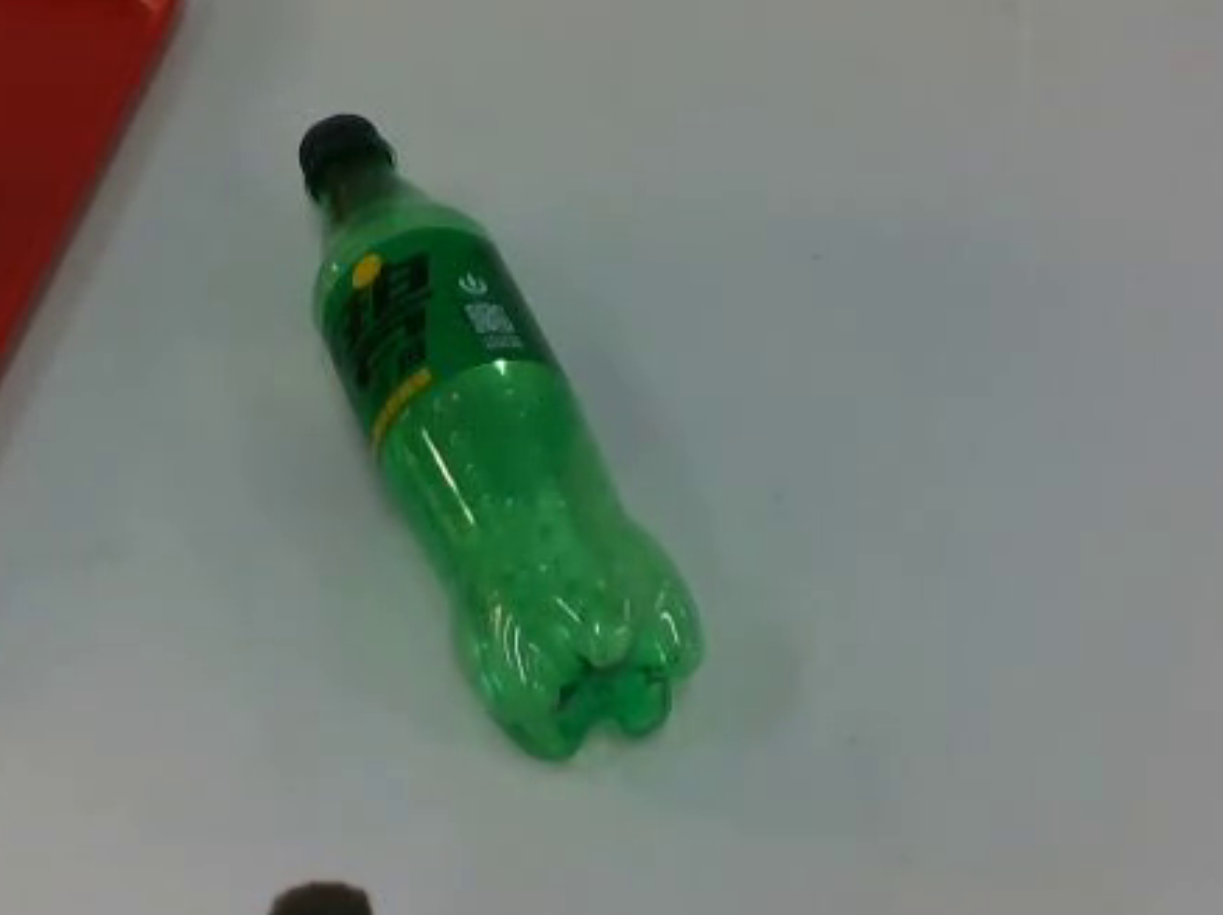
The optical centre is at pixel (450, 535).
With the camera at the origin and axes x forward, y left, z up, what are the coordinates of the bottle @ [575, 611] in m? (0.437, -0.032, -0.019)
